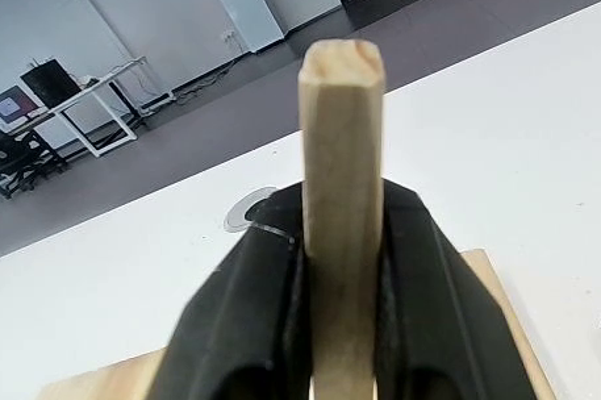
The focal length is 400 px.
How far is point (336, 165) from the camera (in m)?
0.06
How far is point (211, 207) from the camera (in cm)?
41.5
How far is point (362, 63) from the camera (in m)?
0.06
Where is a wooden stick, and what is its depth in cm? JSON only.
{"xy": [333, 140], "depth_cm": 6.2}
